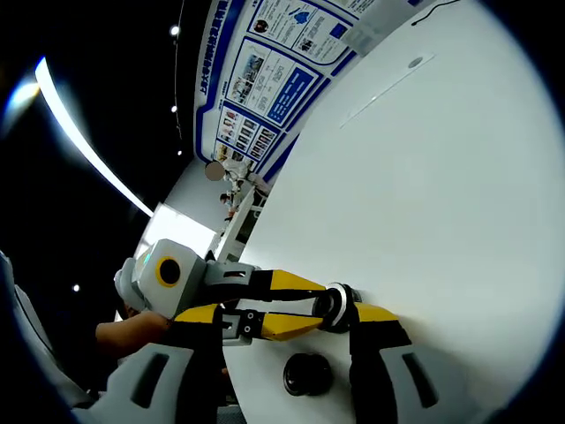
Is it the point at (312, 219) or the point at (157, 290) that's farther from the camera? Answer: point at (312, 219)
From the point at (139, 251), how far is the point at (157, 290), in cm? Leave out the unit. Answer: 468.0
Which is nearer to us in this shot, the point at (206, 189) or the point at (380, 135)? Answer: point at (380, 135)
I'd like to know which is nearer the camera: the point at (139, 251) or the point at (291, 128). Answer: point at (291, 128)
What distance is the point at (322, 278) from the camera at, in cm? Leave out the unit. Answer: 19.1
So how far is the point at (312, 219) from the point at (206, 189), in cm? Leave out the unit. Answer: 445.2
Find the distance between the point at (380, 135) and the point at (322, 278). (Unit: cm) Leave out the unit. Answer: 20.3
